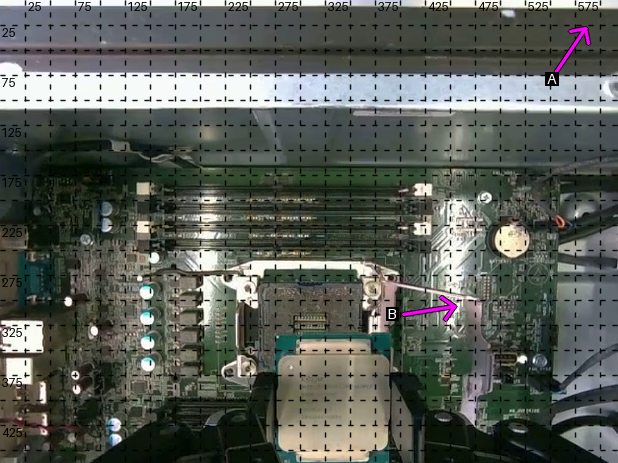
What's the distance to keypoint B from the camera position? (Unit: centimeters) 22.6 centimeters.
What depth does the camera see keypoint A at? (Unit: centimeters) 7.2 centimeters.
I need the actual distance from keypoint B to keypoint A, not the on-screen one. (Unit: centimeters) 17.7 centimeters.
